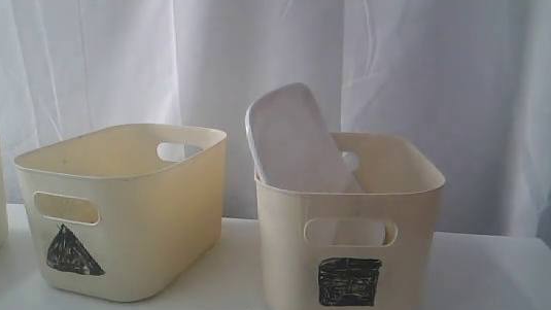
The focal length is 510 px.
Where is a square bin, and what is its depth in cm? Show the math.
Location: (283, 269)
Opposite edges: (260, 226), (433, 232)
Size in pixels = sqrt((433 - 260)^2 + (232 - 226)^2) = 173 px
Physical size ≈ 14.9 cm
Depth = focal length * physical size / size in pixels = 510 * 14.9 / 173 = 43.9 cm
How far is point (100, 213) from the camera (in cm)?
48.7
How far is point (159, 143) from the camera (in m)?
0.71
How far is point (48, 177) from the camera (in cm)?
48.8
